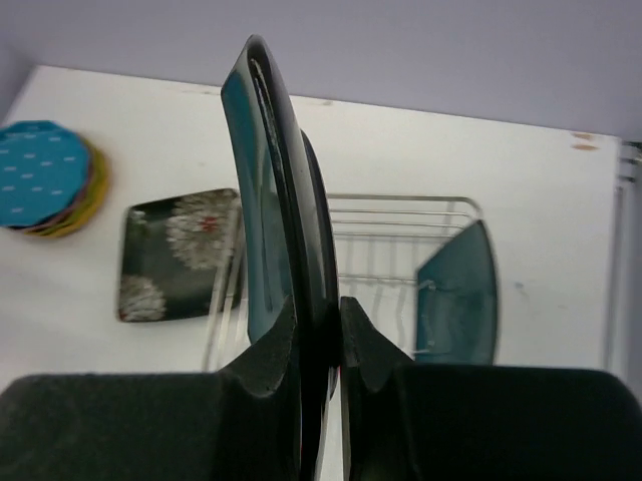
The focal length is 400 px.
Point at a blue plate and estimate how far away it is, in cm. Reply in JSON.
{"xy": [43, 155], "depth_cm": 65.4}
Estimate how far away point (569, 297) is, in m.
0.502
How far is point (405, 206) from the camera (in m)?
0.580
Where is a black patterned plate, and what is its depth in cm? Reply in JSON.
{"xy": [175, 235], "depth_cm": 61.0}
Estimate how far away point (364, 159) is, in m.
0.619
